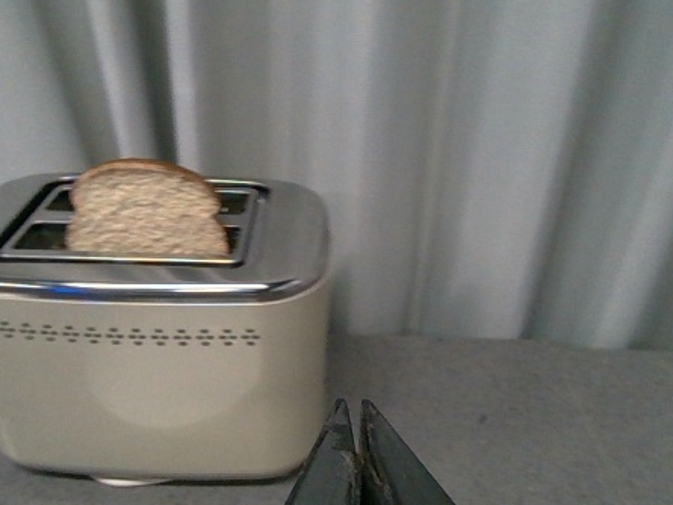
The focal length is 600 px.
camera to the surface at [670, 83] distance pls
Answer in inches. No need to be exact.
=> 20
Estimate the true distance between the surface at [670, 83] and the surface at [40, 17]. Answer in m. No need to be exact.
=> 0.50
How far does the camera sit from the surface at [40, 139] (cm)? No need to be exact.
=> 49
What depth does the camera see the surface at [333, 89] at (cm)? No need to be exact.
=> 50
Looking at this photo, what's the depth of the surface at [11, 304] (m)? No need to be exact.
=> 0.34
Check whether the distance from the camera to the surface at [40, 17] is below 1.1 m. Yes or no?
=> yes
